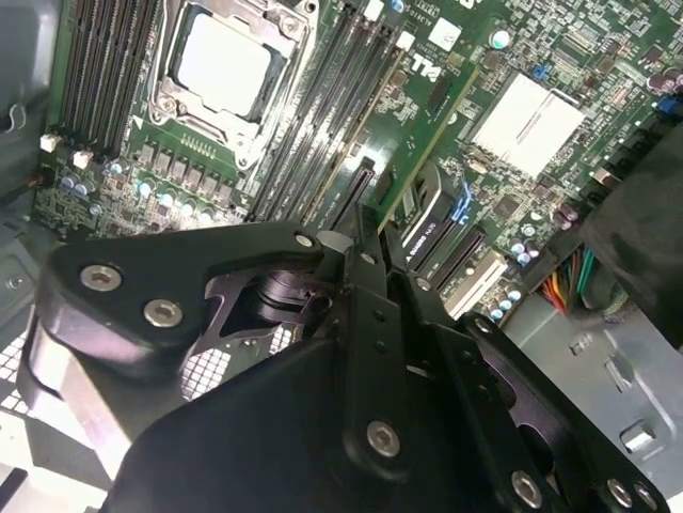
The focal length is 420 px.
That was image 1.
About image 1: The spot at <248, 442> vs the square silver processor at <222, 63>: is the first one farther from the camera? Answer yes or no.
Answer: No.
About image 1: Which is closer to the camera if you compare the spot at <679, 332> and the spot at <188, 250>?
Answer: The spot at <188, 250>.
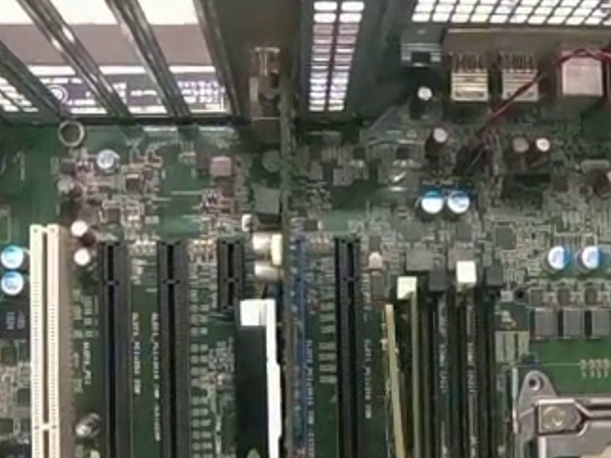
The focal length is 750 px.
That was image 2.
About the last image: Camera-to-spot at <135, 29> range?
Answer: 20.5 centimetres.
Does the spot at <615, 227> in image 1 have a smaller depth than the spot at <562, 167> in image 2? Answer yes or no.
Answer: Yes.
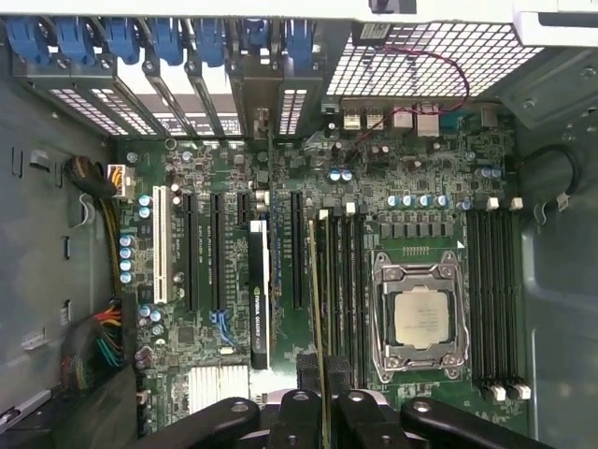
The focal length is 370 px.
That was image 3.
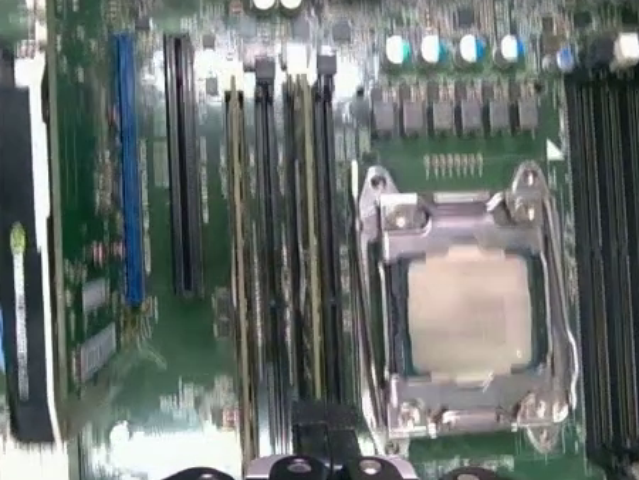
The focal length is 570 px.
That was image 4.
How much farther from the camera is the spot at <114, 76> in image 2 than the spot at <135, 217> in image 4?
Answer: 5.0 centimetres.
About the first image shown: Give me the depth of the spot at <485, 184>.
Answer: 25.4 centimetres.
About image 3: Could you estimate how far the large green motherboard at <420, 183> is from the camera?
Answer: 30.0 centimetres.
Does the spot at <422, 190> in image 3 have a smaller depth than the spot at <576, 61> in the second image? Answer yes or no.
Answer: No.
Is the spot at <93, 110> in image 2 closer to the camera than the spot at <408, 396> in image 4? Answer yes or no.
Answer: No.
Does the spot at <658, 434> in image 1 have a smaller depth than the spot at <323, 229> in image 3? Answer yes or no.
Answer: Yes.
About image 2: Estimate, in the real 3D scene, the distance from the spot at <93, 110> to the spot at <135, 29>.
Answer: 6.8 centimetres.
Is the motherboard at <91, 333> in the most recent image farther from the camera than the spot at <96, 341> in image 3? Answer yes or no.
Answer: No.
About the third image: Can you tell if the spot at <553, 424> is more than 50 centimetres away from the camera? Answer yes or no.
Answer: No.
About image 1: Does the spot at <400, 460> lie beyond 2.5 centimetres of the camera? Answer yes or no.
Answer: Yes.
